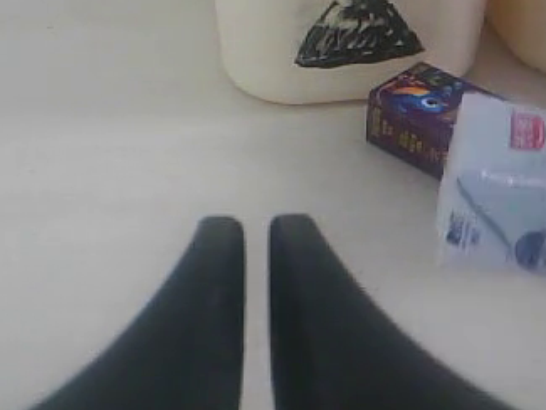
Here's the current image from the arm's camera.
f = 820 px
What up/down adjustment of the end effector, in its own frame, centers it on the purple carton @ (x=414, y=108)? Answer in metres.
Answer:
down by 0.088
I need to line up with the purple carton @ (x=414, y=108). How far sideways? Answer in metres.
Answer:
right by 0.078
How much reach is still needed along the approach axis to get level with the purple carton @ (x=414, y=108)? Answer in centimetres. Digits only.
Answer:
29.0
